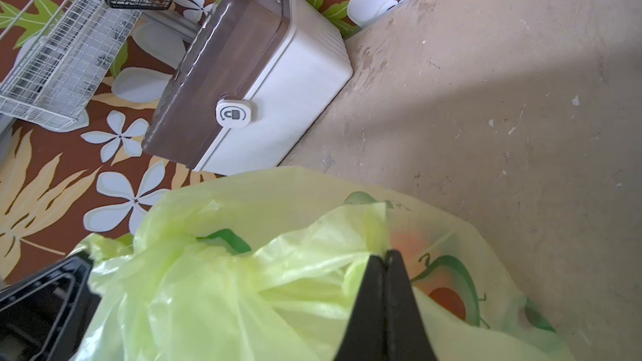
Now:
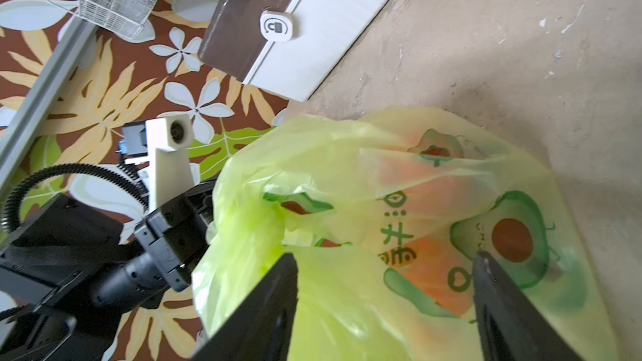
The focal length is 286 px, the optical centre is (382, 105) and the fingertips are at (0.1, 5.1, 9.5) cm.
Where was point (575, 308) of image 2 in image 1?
out of view
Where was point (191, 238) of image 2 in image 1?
out of view
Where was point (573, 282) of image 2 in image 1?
out of view
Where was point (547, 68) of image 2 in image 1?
[500, 167]
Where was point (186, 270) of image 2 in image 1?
out of view
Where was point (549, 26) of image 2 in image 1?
[497, 127]
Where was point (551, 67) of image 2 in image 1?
[504, 166]
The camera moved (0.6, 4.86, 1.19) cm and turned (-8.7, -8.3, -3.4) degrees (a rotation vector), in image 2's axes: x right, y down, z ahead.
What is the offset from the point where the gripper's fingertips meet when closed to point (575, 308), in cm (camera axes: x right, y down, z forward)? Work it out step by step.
In image 1: out of view, so can't triangulate
Depth ≈ 15.8 cm
Right of the camera ≈ 10.7 cm
Down from the camera ≈ 10.5 cm
From the fingertips = (right, down, depth) - fingertips = (10.7, 10.5, 15.8) - (0.1, 5.1, 9.5) = (10.6, 5.4, 6.3) cm
Between the fingers? no
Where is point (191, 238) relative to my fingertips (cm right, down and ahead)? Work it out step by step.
In image 1: out of view, so can't triangulate
Depth ≈ 25.3 cm
Right of the camera ≈ -17.0 cm
Down from the camera ≈ 10.9 cm
From the fingertips = (right, down, depth) - fingertips = (-17.0, 10.9, 25.3) - (0.1, 5.1, 9.5) = (-17.1, 5.8, 15.8) cm
Between the fingers? no
